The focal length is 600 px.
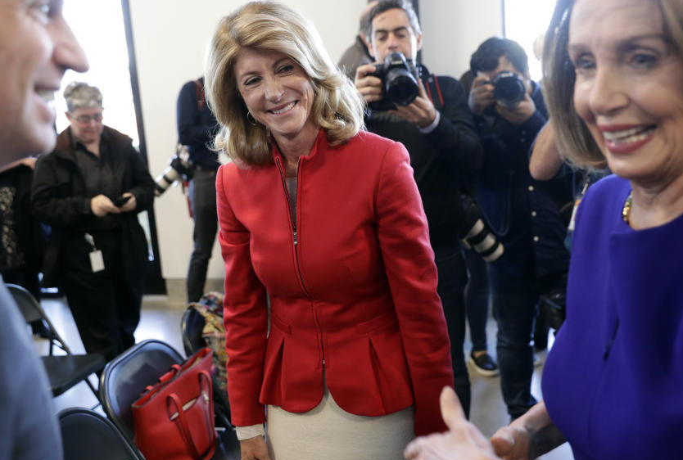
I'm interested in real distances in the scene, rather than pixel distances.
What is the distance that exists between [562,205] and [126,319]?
2.44 metres

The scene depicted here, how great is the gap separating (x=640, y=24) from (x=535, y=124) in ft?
5.26

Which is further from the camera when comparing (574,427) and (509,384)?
(509,384)

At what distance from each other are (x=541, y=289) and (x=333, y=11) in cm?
299

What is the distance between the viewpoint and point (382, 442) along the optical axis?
1379 mm

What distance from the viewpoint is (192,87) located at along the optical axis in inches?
158

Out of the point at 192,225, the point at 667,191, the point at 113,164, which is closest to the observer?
the point at 667,191

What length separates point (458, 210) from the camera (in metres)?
2.20

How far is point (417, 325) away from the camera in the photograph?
1.36 metres

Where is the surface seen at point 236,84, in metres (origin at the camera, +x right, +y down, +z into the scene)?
(-0.26, -0.36, 1.49)

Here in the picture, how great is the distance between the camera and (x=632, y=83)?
0.79m

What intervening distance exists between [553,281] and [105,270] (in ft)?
7.46

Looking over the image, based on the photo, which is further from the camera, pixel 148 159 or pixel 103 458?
pixel 148 159

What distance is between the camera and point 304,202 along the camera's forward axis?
52.9 inches

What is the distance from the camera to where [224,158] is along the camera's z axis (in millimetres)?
4622

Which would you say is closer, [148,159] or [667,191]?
[667,191]

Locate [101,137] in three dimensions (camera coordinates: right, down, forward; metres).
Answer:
(-1.29, -0.50, 3.27)

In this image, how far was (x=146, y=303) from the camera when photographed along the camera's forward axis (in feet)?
17.3

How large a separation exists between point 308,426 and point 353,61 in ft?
7.03

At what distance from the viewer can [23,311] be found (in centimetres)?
286

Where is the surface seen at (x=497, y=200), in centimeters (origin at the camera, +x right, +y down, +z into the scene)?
(61, -11, 234)

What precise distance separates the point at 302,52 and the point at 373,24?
1.11 meters

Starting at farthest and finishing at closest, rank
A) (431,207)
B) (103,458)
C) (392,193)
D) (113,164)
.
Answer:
(113,164) → (431,207) → (103,458) → (392,193)
